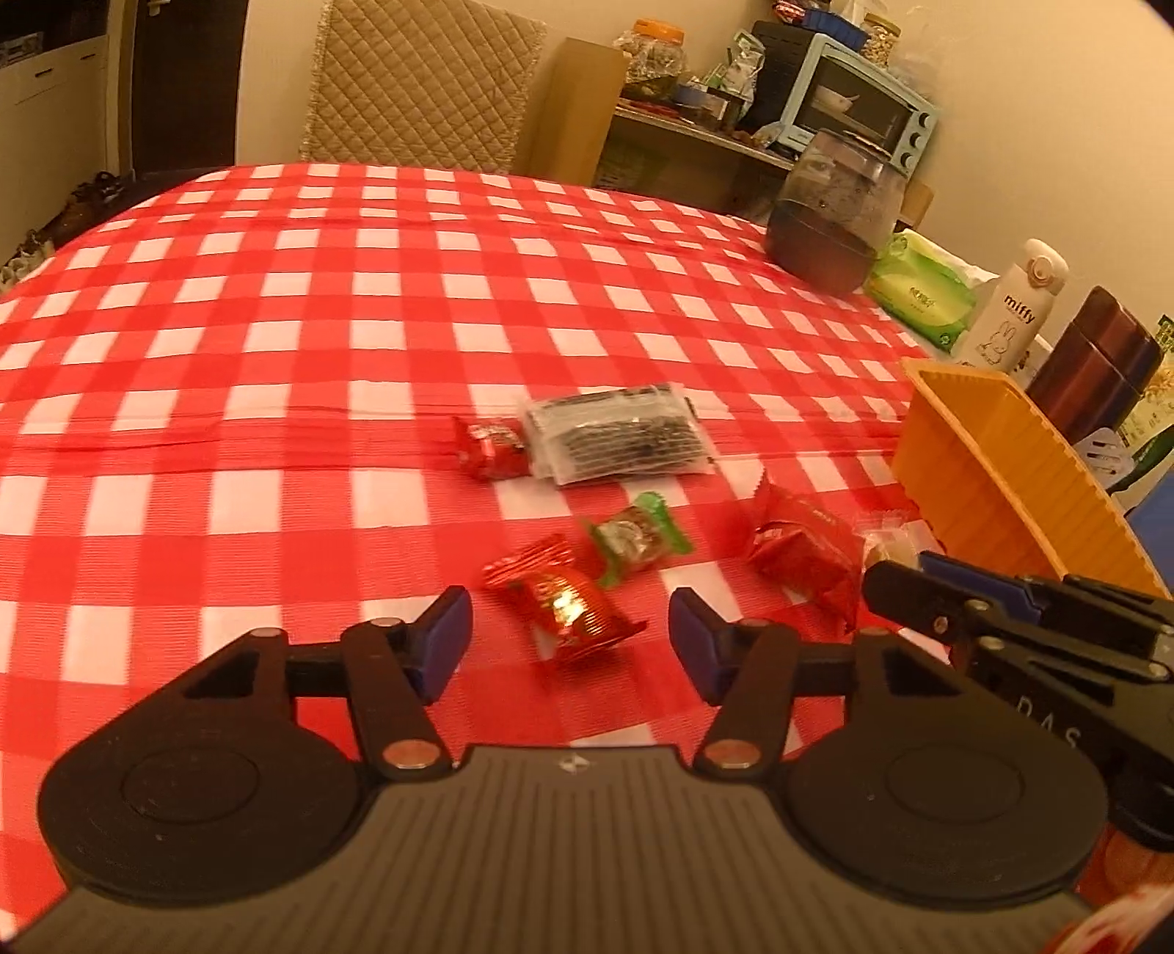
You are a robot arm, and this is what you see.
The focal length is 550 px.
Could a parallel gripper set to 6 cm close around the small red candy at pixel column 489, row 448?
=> yes
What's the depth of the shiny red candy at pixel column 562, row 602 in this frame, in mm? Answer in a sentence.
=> Looking through the camera, the shiny red candy at pixel column 562, row 602 is about 162 mm away.
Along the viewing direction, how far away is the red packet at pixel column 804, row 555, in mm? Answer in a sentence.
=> From the lens, the red packet at pixel column 804, row 555 is about 198 mm away.
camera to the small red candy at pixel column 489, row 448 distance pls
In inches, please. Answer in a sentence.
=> The small red candy at pixel column 489, row 448 sits 7.8 in from the camera.
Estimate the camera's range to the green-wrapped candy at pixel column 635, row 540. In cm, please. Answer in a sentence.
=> The distance between the lens and the green-wrapped candy at pixel column 635, row 540 is 19.1 cm.
